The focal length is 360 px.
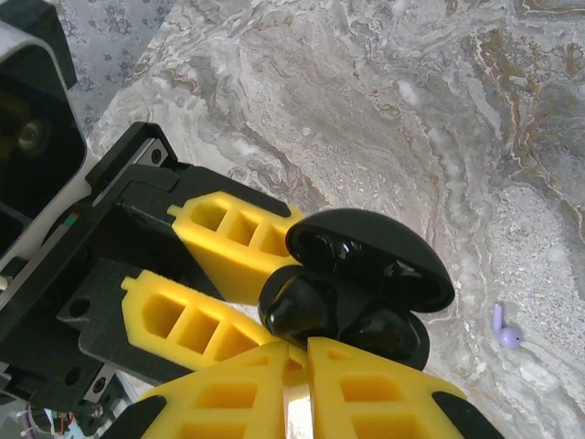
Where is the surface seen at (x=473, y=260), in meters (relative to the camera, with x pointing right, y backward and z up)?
(0.152, -0.300, -0.034)

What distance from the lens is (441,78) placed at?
352 mm

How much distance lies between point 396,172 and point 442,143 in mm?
50

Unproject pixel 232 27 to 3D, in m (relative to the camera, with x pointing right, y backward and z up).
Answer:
(-0.086, -0.502, 0.272)

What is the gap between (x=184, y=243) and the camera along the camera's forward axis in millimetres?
117

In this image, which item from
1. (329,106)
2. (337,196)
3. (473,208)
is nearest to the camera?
(473,208)

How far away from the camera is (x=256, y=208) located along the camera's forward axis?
0.120m

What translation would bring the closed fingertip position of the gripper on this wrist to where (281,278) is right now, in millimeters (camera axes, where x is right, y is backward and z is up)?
(-5, -8, 19)

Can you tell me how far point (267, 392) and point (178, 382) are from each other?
1.8 centimetres

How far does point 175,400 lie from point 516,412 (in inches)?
11.61

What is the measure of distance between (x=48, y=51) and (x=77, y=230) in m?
0.056

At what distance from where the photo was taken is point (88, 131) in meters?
0.639

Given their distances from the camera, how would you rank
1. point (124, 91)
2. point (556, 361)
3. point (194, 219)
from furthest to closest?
point (124, 91) → point (556, 361) → point (194, 219)

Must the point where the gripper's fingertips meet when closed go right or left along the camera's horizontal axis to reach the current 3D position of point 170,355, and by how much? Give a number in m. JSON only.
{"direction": "left", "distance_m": 0.033}

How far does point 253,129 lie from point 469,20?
0.256 meters

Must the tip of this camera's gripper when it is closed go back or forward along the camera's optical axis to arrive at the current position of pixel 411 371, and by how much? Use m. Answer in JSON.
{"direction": "back", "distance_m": 0.023}

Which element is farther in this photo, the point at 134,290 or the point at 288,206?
the point at 288,206

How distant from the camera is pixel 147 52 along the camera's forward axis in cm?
57.5

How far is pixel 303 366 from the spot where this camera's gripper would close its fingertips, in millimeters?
7

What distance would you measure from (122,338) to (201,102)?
17.67 inches

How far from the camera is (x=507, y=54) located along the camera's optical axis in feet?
1.081

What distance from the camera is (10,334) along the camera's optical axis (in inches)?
3.60

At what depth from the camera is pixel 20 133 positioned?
7.5 cm

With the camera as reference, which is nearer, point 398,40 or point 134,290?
point 134,290

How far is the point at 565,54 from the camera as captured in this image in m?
0.309

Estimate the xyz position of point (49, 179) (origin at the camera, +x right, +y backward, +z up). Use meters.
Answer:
(-0.063, -0.091, 0.010)

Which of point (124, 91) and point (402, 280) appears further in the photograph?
point (124, 91)
